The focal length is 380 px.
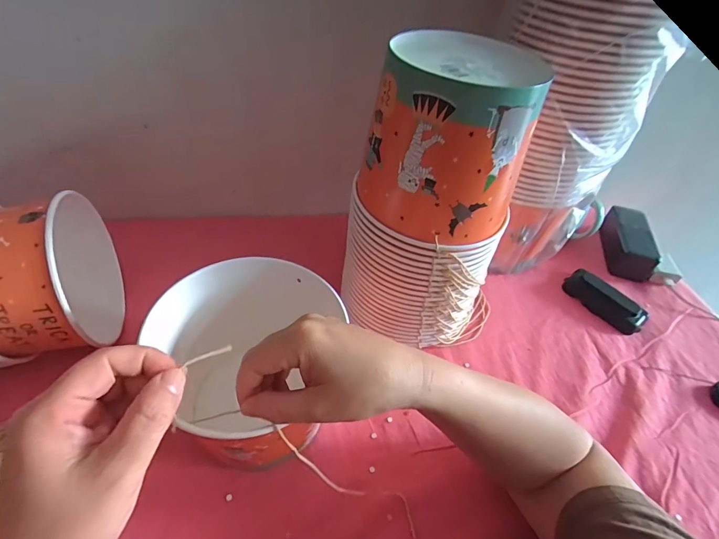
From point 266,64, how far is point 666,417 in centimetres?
64.4

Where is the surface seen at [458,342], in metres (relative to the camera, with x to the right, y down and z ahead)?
(0.126, 0.092, 0.484)

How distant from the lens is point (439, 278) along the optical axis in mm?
371

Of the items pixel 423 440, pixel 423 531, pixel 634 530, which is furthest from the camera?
pixel 423 440

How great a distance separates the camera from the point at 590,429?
428 mm

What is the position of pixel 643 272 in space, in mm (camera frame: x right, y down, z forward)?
(438, 5, 592)

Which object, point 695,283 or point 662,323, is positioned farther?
point 695,283

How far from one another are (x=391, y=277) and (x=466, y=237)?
98 millimetres

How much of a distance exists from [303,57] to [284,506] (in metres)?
0.505

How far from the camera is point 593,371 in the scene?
475 millimetres

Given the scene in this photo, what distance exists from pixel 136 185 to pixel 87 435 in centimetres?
40.0

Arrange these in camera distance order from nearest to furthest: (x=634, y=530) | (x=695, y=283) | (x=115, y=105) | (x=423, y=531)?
(x=634, y=530) → (x=423, y=531) → (x=115, y=105) → (x=695, y=283)

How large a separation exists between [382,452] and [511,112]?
0.327m

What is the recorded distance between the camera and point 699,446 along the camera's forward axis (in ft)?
1.355

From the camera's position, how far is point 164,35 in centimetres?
47.5

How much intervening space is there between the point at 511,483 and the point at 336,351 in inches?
8.62

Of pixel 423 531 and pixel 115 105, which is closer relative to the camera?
pixel 423 531

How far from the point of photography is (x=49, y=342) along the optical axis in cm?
35.0

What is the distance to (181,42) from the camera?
18.94 inches

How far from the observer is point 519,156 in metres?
0.321

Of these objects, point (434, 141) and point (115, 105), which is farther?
point (115, 105)

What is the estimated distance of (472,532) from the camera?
0.338m

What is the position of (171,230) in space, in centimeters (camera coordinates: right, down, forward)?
(-25.1, -5.2, 51.3)
